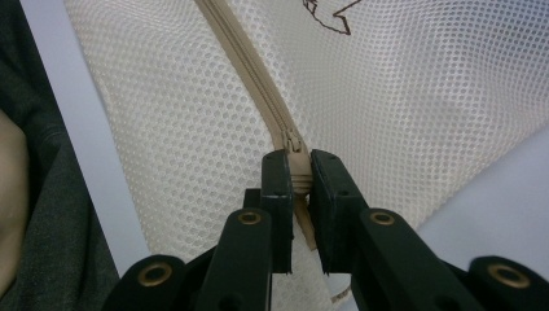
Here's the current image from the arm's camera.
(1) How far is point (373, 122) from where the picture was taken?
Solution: Around 6.4 in
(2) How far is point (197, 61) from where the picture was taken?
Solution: Around 4.3 in
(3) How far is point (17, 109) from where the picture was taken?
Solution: Around 10.2 in
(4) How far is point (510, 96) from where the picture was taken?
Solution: Around 6.7 in
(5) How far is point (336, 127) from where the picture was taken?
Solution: Around 5.5 in
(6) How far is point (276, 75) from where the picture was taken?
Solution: Around 4.3 in
